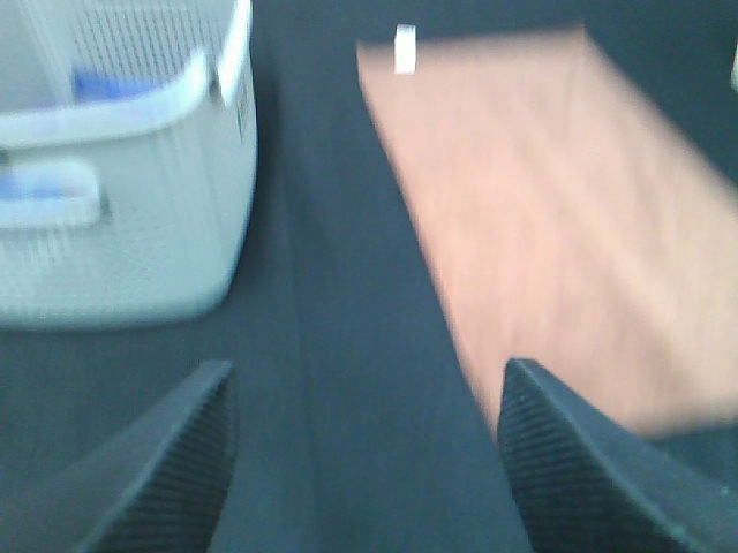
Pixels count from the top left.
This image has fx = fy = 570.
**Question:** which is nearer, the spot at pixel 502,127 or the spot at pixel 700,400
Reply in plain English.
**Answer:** The spot at pixel 700,400 is closer to the camera.

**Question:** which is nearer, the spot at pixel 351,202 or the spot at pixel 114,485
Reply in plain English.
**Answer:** The spot at pixel 114,485 is closer to the camera.

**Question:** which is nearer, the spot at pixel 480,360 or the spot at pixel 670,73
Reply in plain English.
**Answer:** The spot at pixel 480,360 is closer to the camera.

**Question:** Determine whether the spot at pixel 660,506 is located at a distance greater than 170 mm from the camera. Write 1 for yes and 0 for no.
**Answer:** 0

